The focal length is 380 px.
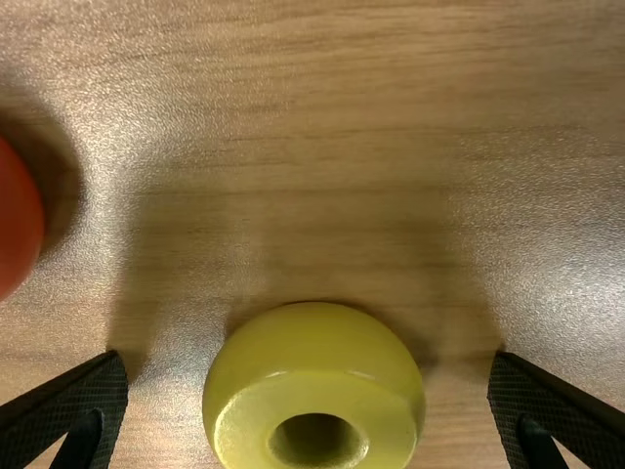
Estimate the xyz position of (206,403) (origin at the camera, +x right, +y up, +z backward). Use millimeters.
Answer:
(-21, -35, -79)

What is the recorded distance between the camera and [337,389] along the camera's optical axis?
70mm

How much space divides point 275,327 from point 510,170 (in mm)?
55

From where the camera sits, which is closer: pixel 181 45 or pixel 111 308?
pixel 181 45

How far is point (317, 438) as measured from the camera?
85 mm

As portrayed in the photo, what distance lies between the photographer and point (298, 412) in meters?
0.07

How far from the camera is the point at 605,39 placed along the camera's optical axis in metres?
0.06

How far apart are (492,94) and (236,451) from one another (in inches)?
3.36

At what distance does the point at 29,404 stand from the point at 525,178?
101 millimetres

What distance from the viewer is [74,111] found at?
67 millimetres

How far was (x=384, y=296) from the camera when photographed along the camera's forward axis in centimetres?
8.5

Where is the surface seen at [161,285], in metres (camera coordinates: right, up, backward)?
(-0.032, -0.011, -0.084)

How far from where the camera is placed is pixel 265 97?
66 mm

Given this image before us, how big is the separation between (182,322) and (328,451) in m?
0.04

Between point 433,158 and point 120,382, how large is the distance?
0.294 ft

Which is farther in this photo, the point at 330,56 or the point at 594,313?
the point at 594,313

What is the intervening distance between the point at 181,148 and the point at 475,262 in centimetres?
6.4

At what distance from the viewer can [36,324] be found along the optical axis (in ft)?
0.29

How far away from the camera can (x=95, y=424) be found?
0.08 m

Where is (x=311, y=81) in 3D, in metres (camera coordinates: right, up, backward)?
(0.001, 0.027, -0.065)
